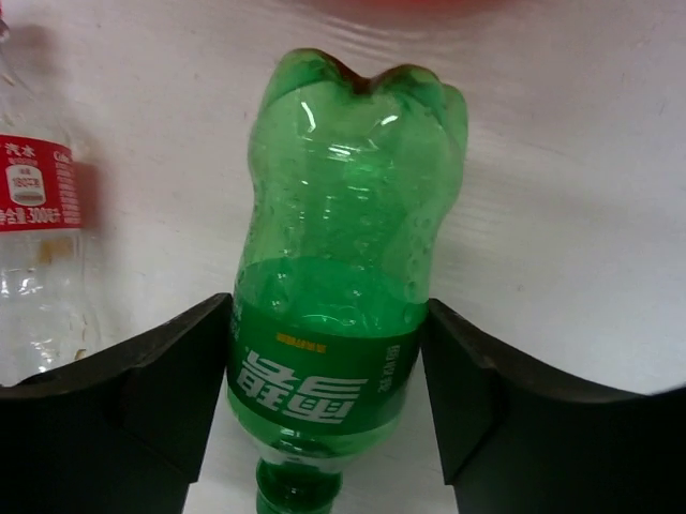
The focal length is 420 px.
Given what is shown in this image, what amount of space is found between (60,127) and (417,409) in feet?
0.63

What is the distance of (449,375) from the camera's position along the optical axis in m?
0.11

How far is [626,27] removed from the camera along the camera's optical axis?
0.15m

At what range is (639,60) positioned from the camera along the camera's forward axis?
148 millimetres

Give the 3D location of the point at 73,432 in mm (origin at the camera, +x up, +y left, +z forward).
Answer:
(-26, 41, 64)

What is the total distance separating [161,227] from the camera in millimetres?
176

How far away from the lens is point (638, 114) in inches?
5.87

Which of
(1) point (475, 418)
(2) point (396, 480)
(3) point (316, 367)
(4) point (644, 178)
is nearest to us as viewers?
(1) point (475, 418)

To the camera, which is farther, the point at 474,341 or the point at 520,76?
the point at 520,76

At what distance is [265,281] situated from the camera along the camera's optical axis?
11.1 cm

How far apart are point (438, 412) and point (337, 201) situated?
0.07 metres

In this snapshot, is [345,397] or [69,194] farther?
[69,194]

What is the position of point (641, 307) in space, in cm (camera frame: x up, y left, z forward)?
(-1.6, -11.1, 15.4)

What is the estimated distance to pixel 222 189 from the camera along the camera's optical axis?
171 mm

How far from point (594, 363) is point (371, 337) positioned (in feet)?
0.33

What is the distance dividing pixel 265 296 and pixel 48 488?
6.0 centimetres

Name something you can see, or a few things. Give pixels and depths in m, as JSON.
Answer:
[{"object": "green plastic bottle", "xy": [349, 246], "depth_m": 0.108}]

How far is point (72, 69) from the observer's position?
0.18m
